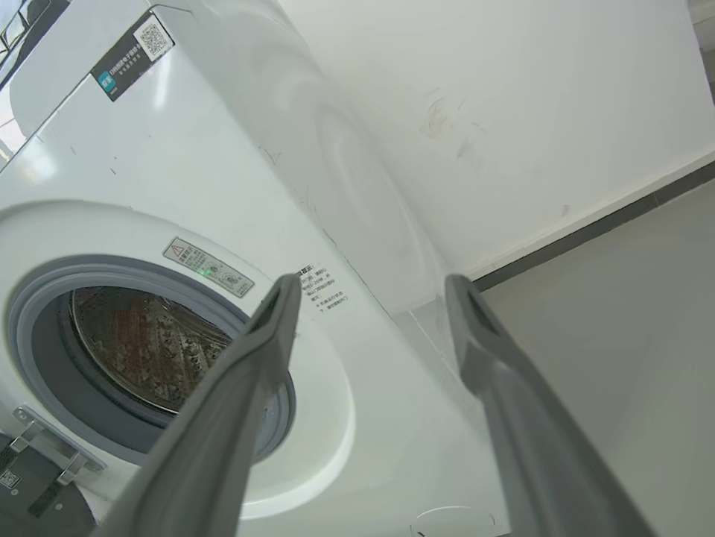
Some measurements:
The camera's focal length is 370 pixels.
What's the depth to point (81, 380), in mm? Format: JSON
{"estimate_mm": 503}
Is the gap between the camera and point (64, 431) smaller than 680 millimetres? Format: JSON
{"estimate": true}
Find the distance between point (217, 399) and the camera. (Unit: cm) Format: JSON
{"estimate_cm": 7.2}
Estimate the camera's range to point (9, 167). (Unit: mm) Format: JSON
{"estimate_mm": 294}
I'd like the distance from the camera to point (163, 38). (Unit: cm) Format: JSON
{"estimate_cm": 24.0}
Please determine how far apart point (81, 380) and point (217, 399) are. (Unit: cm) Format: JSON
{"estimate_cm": 56.8}
